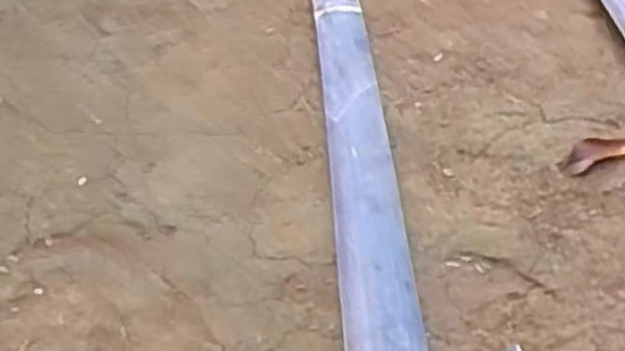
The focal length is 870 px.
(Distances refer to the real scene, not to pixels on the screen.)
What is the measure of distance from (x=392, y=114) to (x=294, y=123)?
0.085 metres

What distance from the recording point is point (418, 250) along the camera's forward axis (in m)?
0.613

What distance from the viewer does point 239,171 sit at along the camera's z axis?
692mm

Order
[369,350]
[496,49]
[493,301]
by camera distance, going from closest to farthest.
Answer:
[369,350], [493,301], [496,49]

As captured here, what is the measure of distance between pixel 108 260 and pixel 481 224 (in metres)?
0.272

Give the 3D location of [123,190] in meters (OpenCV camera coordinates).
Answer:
(-0.146, 0.012, 0.678)

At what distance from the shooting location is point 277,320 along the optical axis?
573 millimetres

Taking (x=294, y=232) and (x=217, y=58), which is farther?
(x=217, y=58)

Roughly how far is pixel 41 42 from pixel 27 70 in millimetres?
54

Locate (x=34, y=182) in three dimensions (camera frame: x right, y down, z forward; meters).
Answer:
(-0.218, 0.006, 0.690)

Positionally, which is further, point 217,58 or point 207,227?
point 217,58

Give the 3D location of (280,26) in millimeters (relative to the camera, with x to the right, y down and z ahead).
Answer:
(-33, -151, 880)

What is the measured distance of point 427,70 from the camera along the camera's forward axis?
2.672 ft

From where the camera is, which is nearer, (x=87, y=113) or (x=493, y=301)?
(x=493, y=301)

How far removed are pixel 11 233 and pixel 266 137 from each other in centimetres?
21.4

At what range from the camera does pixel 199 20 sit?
895 millimetres

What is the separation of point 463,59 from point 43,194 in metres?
0.403

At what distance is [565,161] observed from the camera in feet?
2.247

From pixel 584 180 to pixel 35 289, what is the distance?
41.3cm

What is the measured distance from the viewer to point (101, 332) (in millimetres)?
572

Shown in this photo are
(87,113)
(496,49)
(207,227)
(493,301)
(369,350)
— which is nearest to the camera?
(369,350)

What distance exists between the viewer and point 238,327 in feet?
1.858

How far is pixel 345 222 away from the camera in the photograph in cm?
61.7
